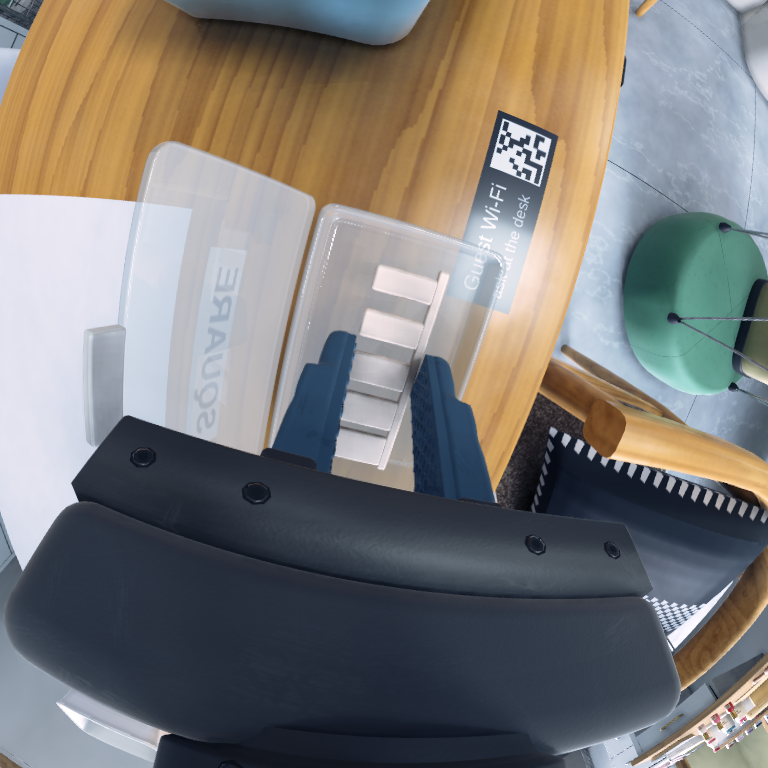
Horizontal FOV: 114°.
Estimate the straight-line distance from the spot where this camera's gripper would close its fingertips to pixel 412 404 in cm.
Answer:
2.0

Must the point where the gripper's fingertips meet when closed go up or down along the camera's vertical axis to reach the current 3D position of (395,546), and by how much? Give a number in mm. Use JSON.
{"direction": "down", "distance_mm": 33}

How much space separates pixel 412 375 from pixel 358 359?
0.022m

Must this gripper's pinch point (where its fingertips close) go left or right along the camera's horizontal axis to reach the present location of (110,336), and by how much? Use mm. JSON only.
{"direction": "left", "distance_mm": 63}

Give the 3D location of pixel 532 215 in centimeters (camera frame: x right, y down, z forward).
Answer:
(7.3, -8.3, 16.8)

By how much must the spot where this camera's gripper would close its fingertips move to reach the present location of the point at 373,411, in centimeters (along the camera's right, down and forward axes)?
(-0.5, 1.9, 0.6)

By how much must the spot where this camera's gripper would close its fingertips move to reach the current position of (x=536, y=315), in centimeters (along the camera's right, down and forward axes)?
(7.8, -2.8, 3.2)

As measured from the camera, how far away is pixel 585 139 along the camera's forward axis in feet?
0.505

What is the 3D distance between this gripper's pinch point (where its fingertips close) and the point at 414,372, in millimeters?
12

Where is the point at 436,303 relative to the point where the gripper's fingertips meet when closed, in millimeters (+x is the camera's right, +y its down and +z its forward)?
(20, -23, -10)

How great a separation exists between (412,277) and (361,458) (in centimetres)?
8.1

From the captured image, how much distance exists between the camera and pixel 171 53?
0.129 m

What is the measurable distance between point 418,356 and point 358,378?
2.5 centimetres

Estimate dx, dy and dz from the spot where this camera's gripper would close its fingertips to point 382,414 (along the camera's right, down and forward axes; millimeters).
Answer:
(-1, 20, 7)

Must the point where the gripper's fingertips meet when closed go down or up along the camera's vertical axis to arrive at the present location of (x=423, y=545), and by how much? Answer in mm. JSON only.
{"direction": "down", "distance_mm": 33}

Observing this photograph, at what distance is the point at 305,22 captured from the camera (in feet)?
0.386

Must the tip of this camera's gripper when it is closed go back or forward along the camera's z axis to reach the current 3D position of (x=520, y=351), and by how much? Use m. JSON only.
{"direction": "forward", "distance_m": 0.038}

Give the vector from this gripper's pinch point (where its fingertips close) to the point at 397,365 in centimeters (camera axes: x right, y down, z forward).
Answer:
(0.5, 0.0, -0.1)

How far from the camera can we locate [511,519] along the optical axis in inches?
2.67

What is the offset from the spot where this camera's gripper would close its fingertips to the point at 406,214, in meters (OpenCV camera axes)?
(0.010, -0.071, 0.015)
